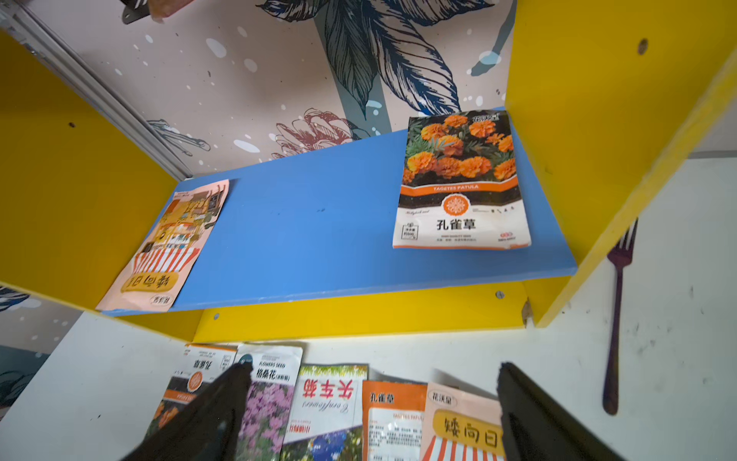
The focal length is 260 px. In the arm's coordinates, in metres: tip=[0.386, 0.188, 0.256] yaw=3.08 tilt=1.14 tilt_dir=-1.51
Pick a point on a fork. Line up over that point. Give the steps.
Fork: at (616, 319)
Where the gripper would land: (424, 420)
Error right in the picture ≈ 0.216 m
Error up in the picture ≈ 0.084 m
Picture right, in the arm's axes = (cos(yaw), sin(yaw)) = (cos(3.08), sin(3.08)) = (-0.998, 0.062)
Picture up, in the arm's axes = (-sin(yaw), cos(yaw)) = (-0.062, -0.998)
Move = error right * picture right + error up * picture up = 0.216 * (-0.998, 0.062) + 0.084 * (-0.062, -0.998) = (-0.221, -0.070) m
Goal = tip + move = (0.386, 0.188) + (-0.221, -0.070) = (0.165, 0.118) m
Length of the move = sqrt((-0.221)^2 + (-0.070)^2) = 0.232 m
Lined up to begin with (within 0.02 m)? 0.232 >= 0.02, so no
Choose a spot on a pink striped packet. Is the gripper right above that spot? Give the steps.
Pink striped packet: at (167, 247)
Where the gripper would land: (424, 420)
Error right in the picture ≈ -0.287 m
Error up in the picture ≈ 0.159 m
Picture right, in the arm's axes = (cos(yaw), sin(yaw)) = (cos(3.08), sin(3.08)) = (-0.998, 0.062)
Picture up, in the arm's axes = (-sin(yaw), cos(yaw)) = (-0.062, -0.998)
Move = error right * picture right + error up * picture up = -0.287 * (-0.998, 0.062) + 0.159 * (-0.062, -0.998) = (0.277, -0.176) m
Goal = tip + move = (0.386, 0.188) + (0.277, -0.176) = (0.663, 0.012) m
Length of the move = sqrt(0.277^2 + (-0.176)^2) = 0.328 m
Lined up (within 0.02 m)? 0.328 >= 0.02, so no
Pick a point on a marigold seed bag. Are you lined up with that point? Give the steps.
Marigold seed bag: at (462, 180)
Where the gripper would land: (424, 420)
Error right in the picture ≈ 0.069 m
Error up in the picture ≈ 0.175 m
Picture right, in the arm's axes = (cos(yaw), sin(yaw)) = (cos(3.08), sin(3.08)) = (-0.998, 0.062)
Picture up, in the arm's axes = (-sin(yaw), cos(yaw)) = (-0.062, -0.998)
Move = error right * picture right + error up * picture up = 0.069 * (-0.998, 0.062) + 0.175 * (-0.062, -0.998) = (-0.080, -0.170) m
Goal = tip + move = (0.386, 0.188) + (-0.080, -0.170) = (0.306, 0.018) m
Length of the move = sqrt((-0.080)^2 + (-0.170)^2) = 0.188 m
Lined up (within 0.02 m)? 0.188 >= 0.02, so no
